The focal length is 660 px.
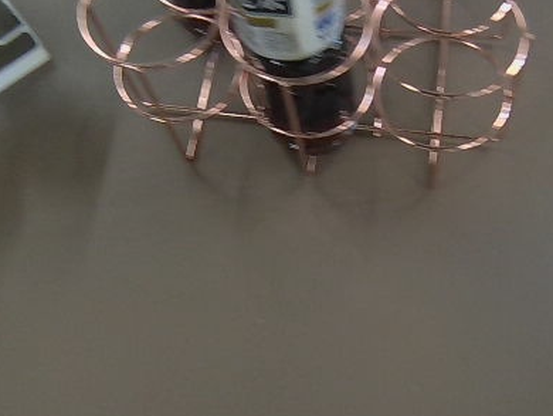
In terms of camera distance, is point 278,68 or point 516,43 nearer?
point 278,68

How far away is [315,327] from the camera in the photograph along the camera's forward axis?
0.416 metres

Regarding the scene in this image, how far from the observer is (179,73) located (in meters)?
0.490

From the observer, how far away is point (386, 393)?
399 millimetres

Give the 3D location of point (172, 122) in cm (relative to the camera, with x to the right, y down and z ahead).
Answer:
(-7.2, -5.9, 47.4)

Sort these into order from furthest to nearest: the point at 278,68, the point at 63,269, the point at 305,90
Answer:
the point at 63,269 > the point at 305,90 > the point at 278,68

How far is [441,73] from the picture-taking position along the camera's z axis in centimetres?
48.3

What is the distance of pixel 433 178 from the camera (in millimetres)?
452

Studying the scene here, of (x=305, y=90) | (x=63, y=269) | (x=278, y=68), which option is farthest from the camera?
(x=63, y=269)

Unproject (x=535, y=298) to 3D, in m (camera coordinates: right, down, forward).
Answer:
(0.169, 0.059, 0.417)

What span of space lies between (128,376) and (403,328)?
0.174 m

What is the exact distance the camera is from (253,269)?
1.420 feet

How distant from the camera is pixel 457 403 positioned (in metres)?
0.395

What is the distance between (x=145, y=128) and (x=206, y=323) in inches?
5.77

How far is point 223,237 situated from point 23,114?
0.169 metres

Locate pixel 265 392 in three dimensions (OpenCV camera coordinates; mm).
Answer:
(-7, 113, 402)

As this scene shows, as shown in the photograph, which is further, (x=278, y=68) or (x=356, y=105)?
(x=356, y=105)

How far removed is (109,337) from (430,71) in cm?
29.1

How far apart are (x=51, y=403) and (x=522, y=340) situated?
295 mm

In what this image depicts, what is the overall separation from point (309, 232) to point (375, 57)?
138 mm

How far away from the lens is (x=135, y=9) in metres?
0.512

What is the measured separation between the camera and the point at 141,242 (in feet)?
1.452

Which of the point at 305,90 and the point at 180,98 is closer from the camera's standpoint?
the point at 305,90
